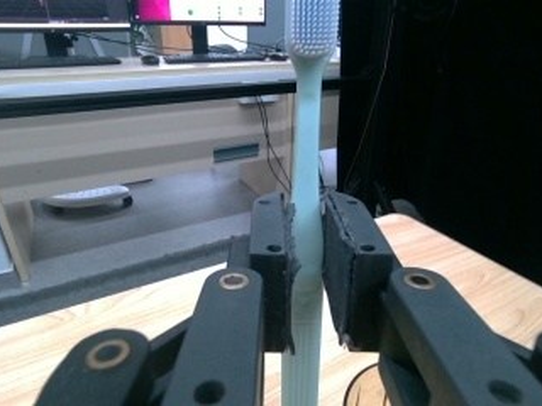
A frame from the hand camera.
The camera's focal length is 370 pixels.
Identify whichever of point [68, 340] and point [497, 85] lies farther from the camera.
point [497, 85]
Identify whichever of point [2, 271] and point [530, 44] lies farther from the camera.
point [2, 271]
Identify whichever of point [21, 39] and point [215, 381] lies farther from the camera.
point [21, 39]
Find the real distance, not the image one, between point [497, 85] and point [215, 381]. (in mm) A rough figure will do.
1384mm
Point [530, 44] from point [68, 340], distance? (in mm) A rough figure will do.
1310mm
